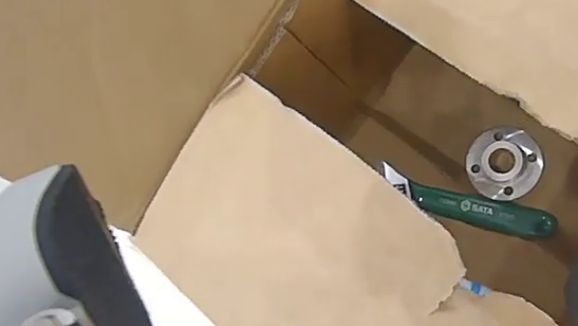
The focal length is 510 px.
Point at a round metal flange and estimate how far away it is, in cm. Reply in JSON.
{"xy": [503, 161], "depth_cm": 38.5}
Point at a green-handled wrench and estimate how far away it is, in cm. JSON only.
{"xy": [513, 219], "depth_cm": 36.5}
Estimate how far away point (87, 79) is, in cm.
24.8
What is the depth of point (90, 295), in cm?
8.9
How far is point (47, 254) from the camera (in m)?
0.083
